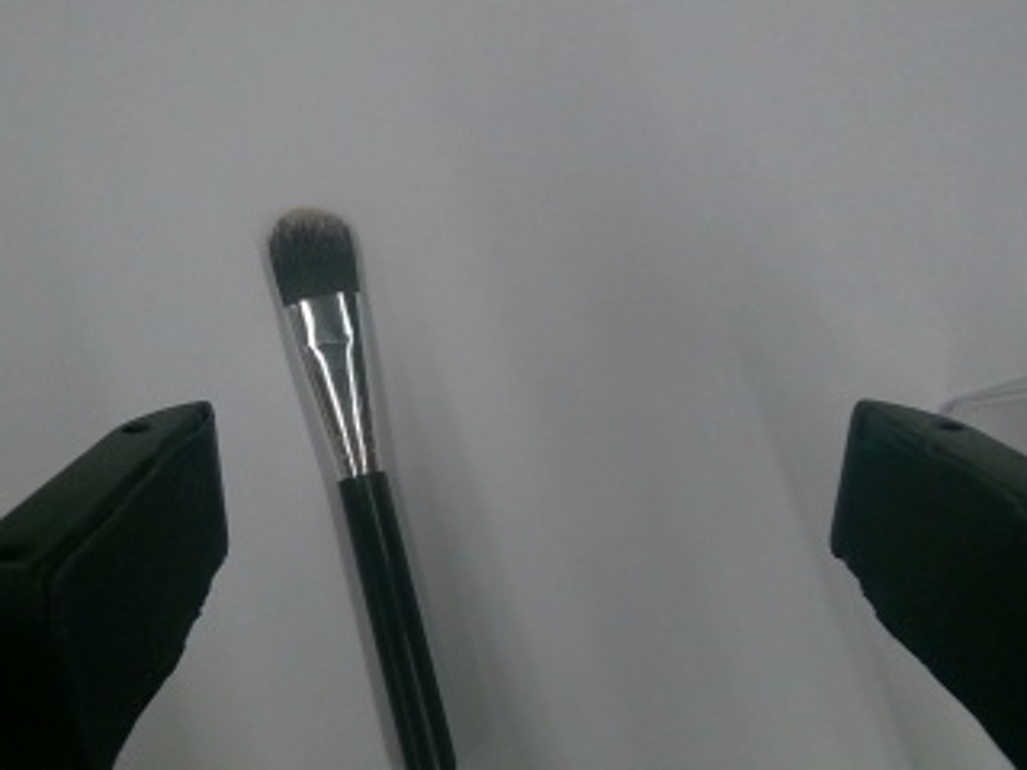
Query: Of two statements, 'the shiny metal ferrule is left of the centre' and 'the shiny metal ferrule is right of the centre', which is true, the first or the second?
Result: The first
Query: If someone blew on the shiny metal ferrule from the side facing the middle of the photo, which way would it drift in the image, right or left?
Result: Left
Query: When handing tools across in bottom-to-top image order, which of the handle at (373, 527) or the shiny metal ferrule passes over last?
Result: The shiny metal ferrule
